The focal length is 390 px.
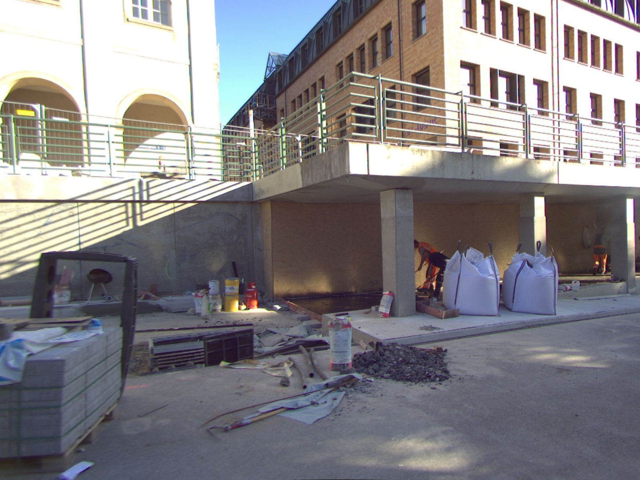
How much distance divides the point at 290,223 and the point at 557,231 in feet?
39.1

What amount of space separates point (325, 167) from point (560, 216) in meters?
13.6

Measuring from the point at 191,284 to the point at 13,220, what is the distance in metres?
3.83

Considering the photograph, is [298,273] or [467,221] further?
[467,221]

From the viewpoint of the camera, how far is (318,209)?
438 inches

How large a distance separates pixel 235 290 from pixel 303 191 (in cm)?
278

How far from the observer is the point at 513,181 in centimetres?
851

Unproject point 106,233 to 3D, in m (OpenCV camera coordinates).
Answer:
(-4.89, -0.14, 9.36)

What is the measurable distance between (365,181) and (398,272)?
1.74 metres

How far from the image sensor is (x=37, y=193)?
8.70 meters

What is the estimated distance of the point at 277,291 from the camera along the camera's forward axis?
1052cm

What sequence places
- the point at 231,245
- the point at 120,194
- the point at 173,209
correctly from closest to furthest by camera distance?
the point at 120,194 → the point at 173,209 → the point at 231,245

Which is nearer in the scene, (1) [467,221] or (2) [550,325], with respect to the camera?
(2) [550,325]

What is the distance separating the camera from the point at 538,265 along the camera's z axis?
773 centimetres

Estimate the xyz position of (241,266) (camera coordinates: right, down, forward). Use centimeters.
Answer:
(-212, 69, 1086)

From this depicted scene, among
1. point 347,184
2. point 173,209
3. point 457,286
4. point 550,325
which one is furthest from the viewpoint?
point 173,209

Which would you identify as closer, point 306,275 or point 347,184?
point 347,184

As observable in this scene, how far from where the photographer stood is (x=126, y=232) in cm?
955

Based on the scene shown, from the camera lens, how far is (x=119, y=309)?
347 inches

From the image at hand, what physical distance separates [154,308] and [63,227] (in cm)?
259

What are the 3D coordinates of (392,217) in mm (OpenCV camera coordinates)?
(1348, -398, 7227)

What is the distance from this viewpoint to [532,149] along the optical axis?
8.83 m

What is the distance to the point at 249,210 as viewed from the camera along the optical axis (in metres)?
10.9
